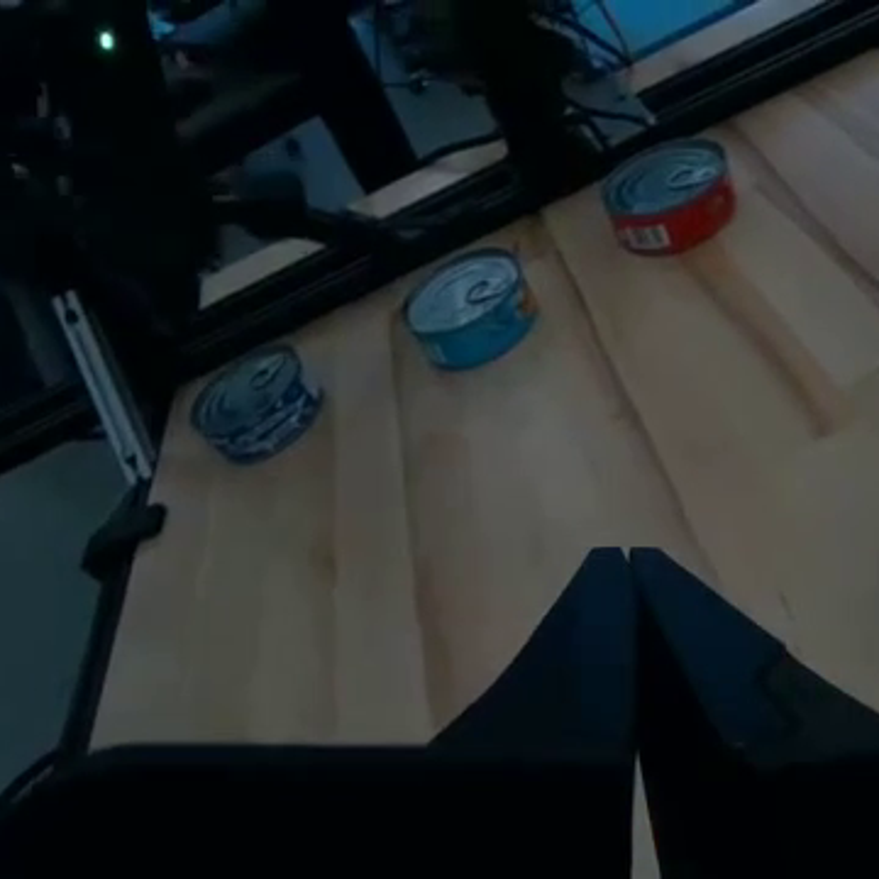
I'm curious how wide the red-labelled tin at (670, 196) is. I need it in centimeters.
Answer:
7.8 cm
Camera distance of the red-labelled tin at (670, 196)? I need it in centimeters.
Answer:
51.2 cm
